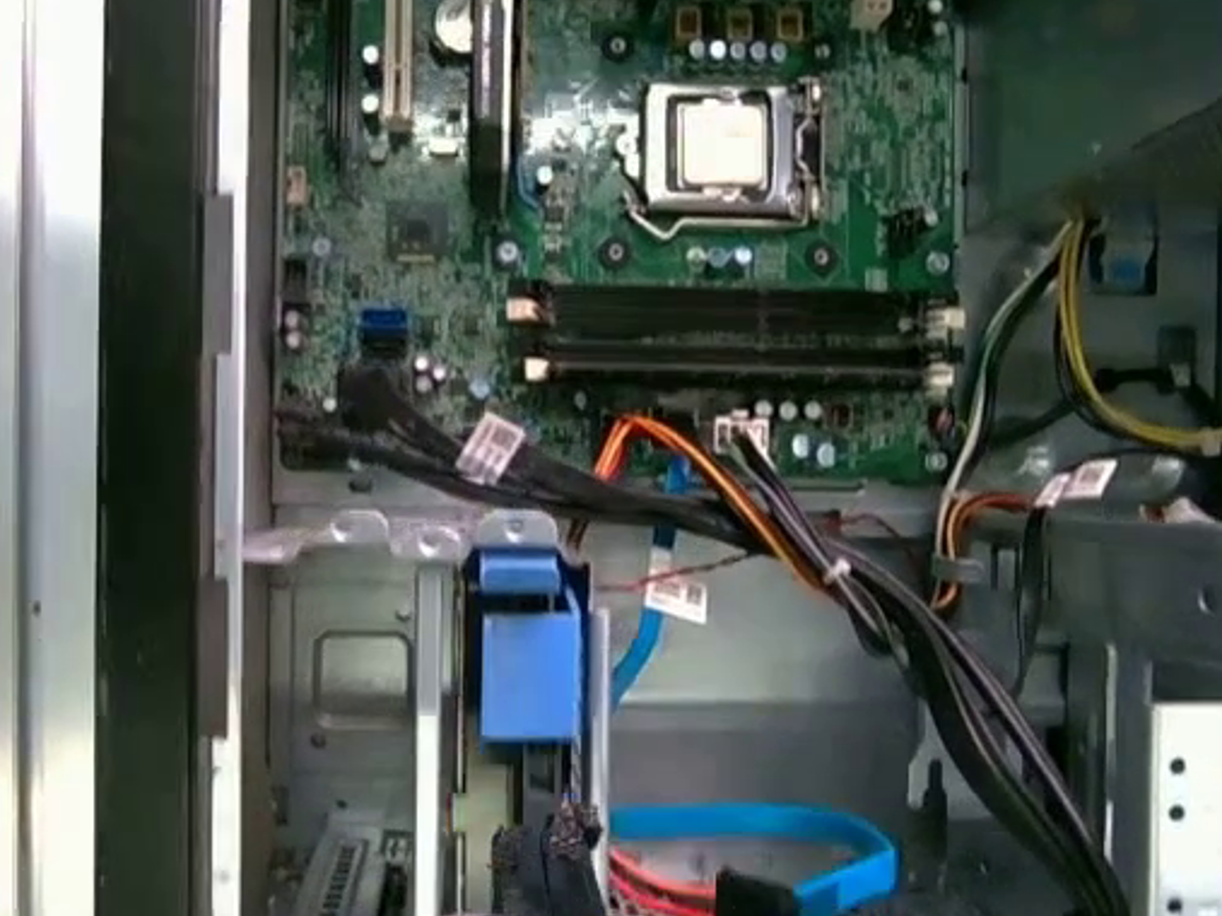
gripper aperture needed for the blue bracket at (529, 647)?

~2.2 centimetres

Distance of the blue bracket at (529, 647) from the lens?

~20.2 centimetres

